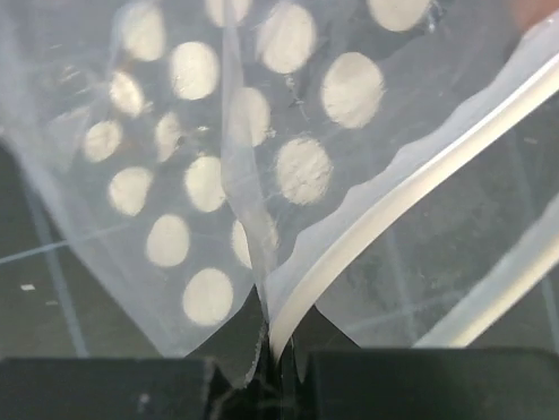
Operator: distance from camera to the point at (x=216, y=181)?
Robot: ~279 millimeters
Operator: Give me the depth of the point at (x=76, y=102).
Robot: ~270 millimeters
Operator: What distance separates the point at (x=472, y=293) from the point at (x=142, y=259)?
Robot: ~224 millimeters
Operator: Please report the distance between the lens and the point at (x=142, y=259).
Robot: ~278 millimeters
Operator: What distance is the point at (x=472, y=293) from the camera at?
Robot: ~305 millimeters
